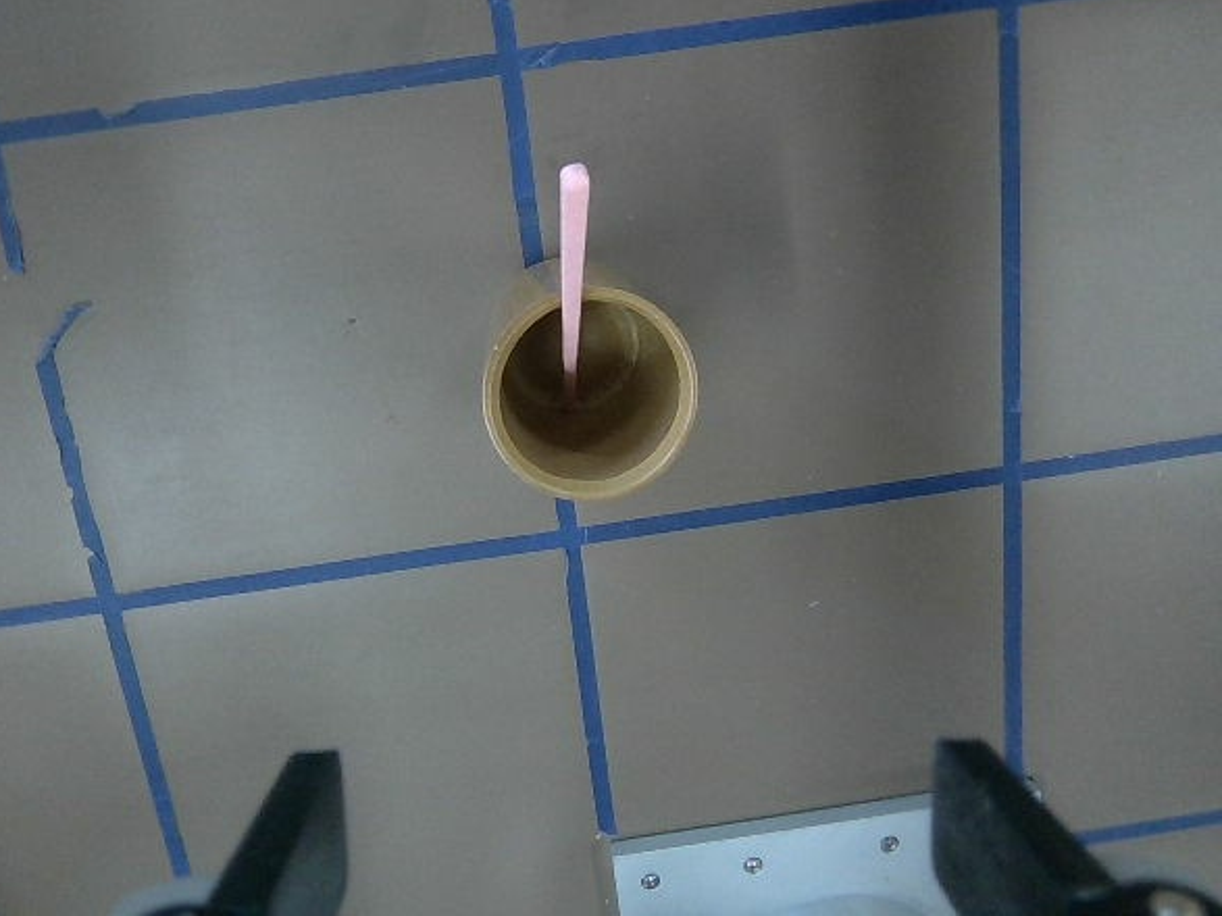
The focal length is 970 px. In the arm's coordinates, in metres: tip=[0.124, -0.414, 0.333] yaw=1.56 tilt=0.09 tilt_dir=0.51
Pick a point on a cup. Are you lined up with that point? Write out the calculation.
Cup: at (608, 442)
Going straight down, the gripper lands at: (555, 414)
Offset right in the picture ≈ 0.021 m
Offset up in the picture ≈ -0.005 m
Picture right, in the arm's axes = (cos(yaw), sin(yaw)) = (cos(1.56), sin(1.56)) = (0.011, 1.000)
Picture up, in the arm's axes = (-sin(yaw), cos(yaw)) = (-1.000, 0.011)
Move = offset right × picture right + offset up × picture up = 0.021 × (0.011, 1.000) + (-0.005) × (-1.000, 0.011) = (0.005, 0.021) m
Goal = tip + move = (0.124, -0.414) + (0.005, 0.021) = (0.129, -0.393) m
Distance to move = √(0.005² + 0.021²) = 0.022 m
Lined up (within 0.02 m)? 0.022 ≥ 0.02, so no
